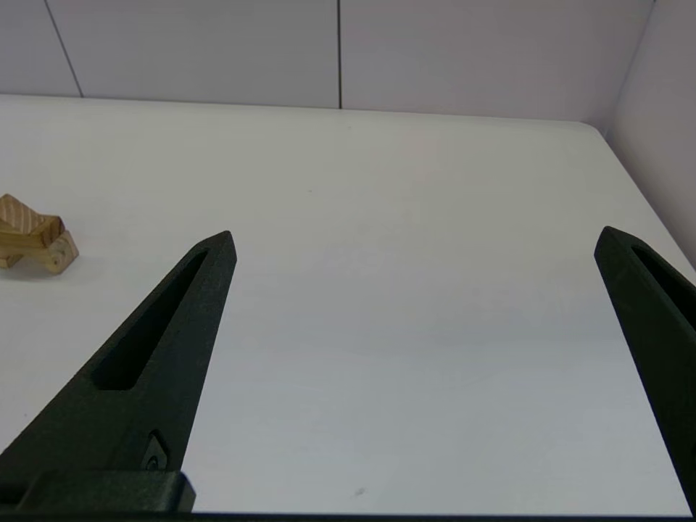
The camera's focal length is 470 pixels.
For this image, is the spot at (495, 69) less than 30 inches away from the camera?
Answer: yes
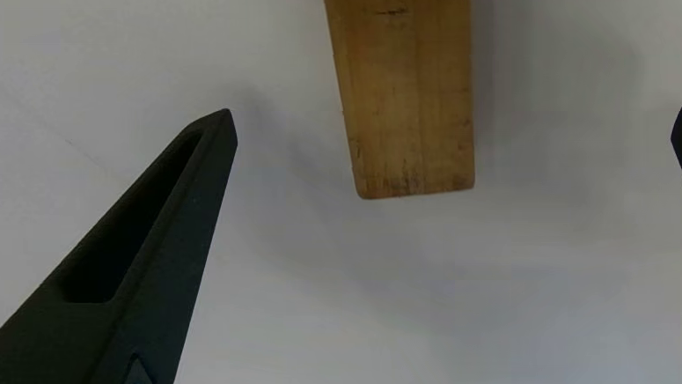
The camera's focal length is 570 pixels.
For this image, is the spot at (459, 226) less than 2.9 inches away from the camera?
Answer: no
